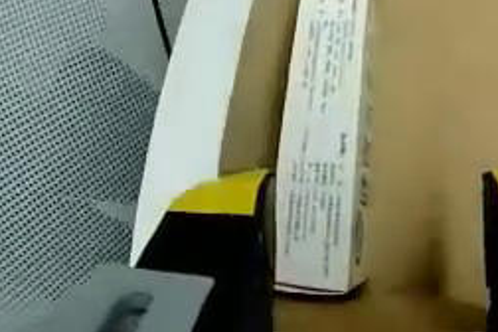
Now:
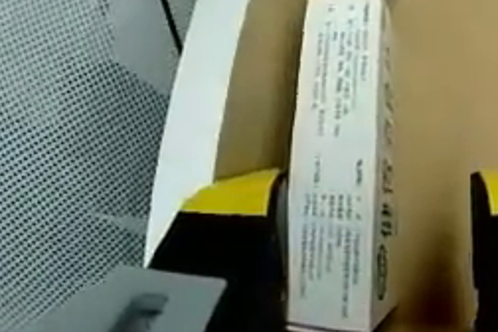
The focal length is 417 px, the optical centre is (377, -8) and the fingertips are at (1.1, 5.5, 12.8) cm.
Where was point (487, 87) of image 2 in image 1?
[462, 77]
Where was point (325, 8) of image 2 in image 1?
out of view
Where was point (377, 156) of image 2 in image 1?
[359, 132]
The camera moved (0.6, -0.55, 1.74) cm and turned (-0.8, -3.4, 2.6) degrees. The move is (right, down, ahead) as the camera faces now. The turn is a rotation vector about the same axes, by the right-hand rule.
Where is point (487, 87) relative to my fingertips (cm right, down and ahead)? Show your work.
Same point in image 1: (462, 77)
Lens distortion: too large to triangulate
Depth by eye ≈ 17.9 cm
Right of the camera ≈ 4.9 cm
Down from the camera ≈ 4.3 cm
Offset = (right, down, depth) − fingertips = (4.9, 4.3, 17.9) − (1.1, 5.5, 12.8) = (3.8, -1.2, 5.1) cm
Between the fingers? no
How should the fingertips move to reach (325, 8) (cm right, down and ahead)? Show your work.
Same point in image 1: out of view, so can't triangulate
Depth by eye ≈ 14.7 cm
Right of the camera = (x − centre x) × depth / focal length = (325 − 377) × 14.7 / 417 = -1.8 cm
Down from the camera = (y − centre y) × depth / focal length = (8 − (-8)) × 14.7 / 417 = 0.6 cm
Offset = (right, down, depth) − fingertips = (-1.8, 0.6, 14.7) − (1.1, 5.5, 12.8) = (-2.9, -4.9, 1.9) cm
Between the fingers? no
